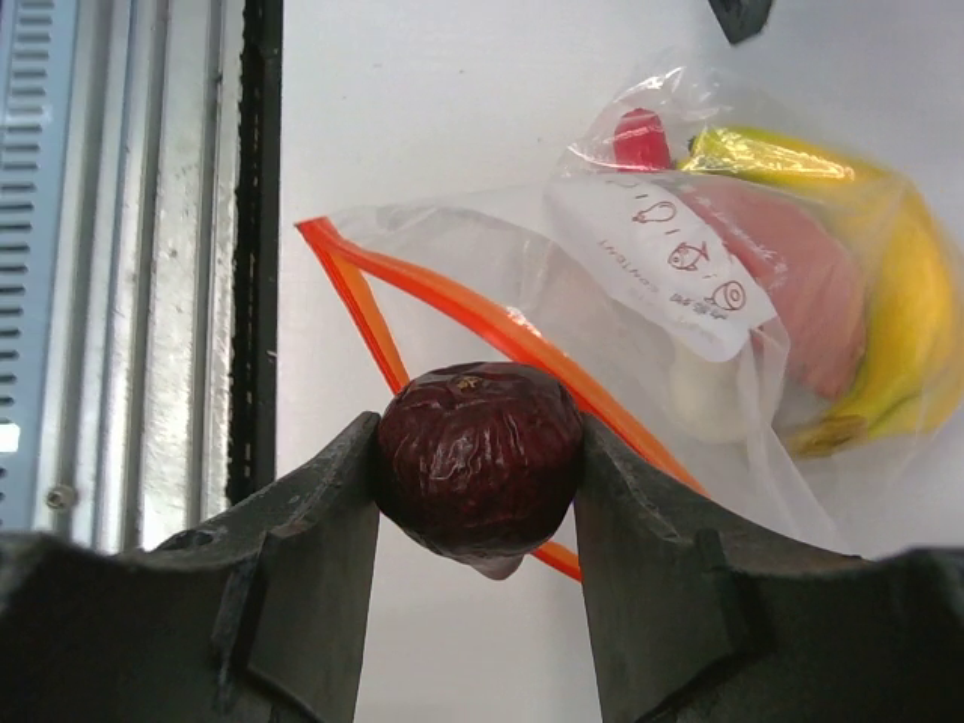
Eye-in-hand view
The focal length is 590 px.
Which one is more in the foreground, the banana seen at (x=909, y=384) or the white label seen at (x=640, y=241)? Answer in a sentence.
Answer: Between the banana seen at (x=909, y=384) and the white label seen at (x=640, y=241), the lens is nearest to the white label.
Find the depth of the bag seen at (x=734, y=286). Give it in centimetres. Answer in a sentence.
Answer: The distance between the lens and the bag seen at (x=734, y=286) is 18.6 cm.
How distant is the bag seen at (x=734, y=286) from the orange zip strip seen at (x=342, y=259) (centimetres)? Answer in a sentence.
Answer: Measured point to point, the orange zip strip seen at (x=342, y=259) and the bag seen at (x=734, y=286) are 12.8 cm apart.
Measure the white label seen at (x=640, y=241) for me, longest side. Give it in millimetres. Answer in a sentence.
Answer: In the real world, the longest dimension of the white label seen at (x=640, y=241) is about 74 mm.
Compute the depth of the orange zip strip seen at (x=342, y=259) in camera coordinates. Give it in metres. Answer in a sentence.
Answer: The estimated depth of the orange zip strip seen at (x=342, y=259) from the camera is 0.198 m.
